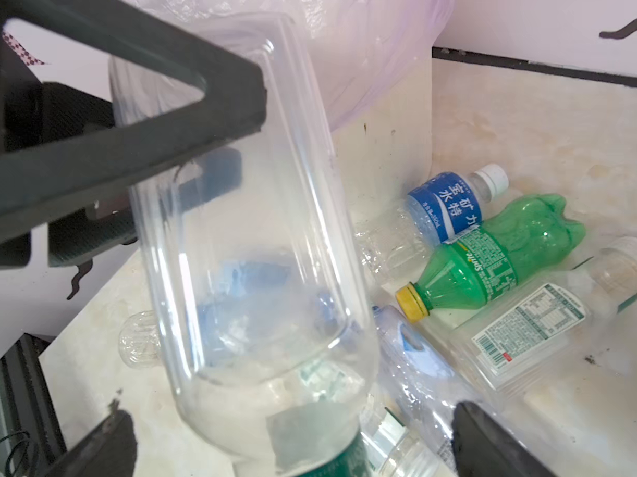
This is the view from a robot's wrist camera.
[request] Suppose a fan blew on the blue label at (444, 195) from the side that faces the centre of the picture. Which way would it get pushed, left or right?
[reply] Right.
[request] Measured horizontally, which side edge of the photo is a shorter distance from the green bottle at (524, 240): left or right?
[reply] Right.
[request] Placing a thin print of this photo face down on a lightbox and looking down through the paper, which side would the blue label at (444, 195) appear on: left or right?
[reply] Left.
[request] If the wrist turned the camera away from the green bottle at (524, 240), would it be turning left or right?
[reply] Left.
